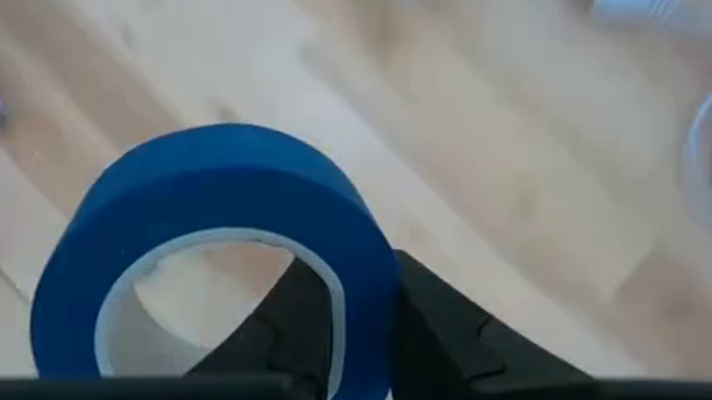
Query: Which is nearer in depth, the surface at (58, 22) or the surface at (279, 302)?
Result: The surface at (279, 302)
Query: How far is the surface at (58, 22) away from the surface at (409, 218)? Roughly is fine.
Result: ~23cm
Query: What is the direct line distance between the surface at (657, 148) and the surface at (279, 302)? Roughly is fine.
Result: ~29cm
